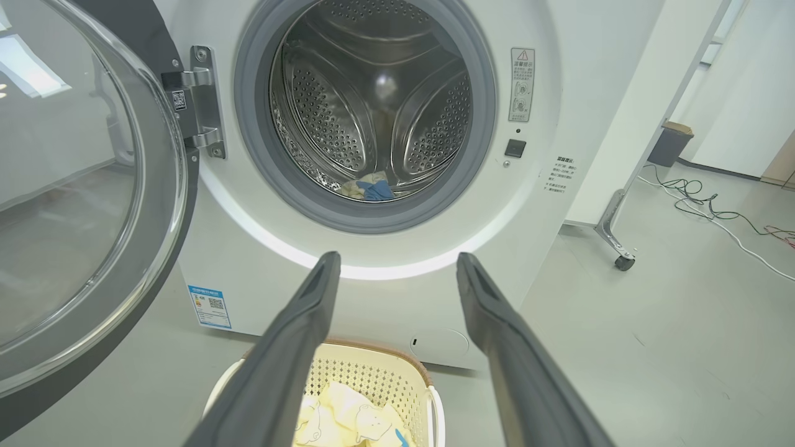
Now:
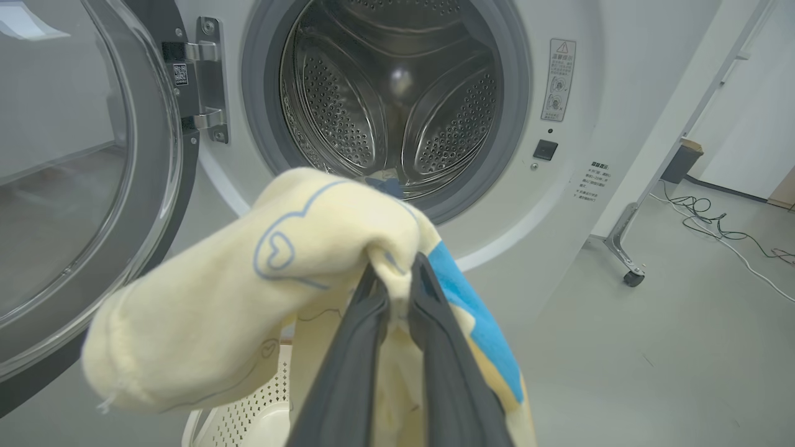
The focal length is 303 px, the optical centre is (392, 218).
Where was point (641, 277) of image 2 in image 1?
[631, 261]
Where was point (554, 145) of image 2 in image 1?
[523, 143]
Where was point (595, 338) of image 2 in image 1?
[586, 321]
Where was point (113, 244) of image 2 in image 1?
[129, 255]
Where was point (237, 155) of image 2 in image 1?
[234, 168]
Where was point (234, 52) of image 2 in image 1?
[226, 74]
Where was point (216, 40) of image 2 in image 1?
[209, 65]
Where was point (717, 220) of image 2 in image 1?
[708, 200]
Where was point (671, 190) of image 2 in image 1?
[664, 174]
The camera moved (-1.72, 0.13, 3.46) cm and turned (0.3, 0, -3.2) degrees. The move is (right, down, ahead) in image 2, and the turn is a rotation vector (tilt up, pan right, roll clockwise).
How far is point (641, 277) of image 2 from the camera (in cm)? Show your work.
Same point in image 1: (631, 261)
Lens distortion: too large to triangulate
Estimated depth ≈ 100.0 cm
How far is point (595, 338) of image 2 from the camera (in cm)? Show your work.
Same point in image 1: (586, 321)
Lens distortion: small
Corrected for the turn = (586, 321) rotated by (-0.3, 0, 3.2) degrees = (580, 333)
Shift in x = 580 - 595 = -15 px
Pixels from centre = 580 - 392 = 188 px
Depth = (focal length · move right - pixels from centre · move ahead) / shift = (303 · (-1.72) - 188 · 3.46) / (-15) = (-521.16 - 650.48) / (-15) = -1171.64 / (-15) = 78.1 cm
